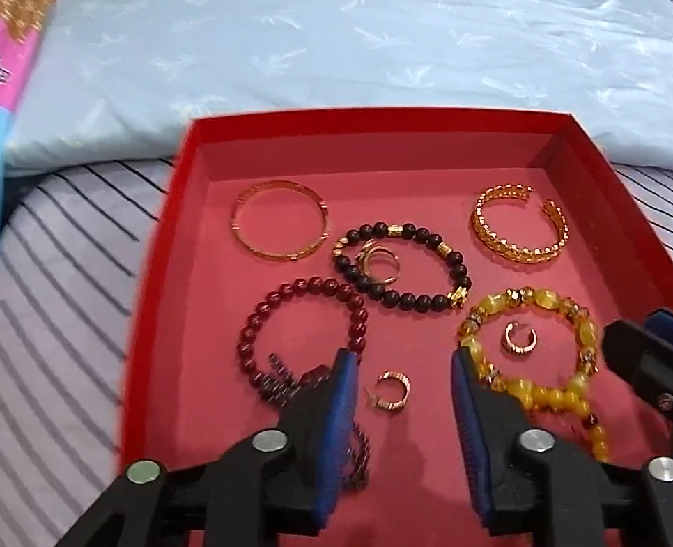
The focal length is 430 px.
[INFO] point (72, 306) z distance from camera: 212 mm.
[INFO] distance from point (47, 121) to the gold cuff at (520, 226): 345 mm.
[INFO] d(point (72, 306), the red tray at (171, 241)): 82 mm.
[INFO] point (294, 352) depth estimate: 197 mm.
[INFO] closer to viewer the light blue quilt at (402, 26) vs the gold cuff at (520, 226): The gold cuff.
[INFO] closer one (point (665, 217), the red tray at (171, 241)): The red tray at (171, 241).
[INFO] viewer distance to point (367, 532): 148 mm.
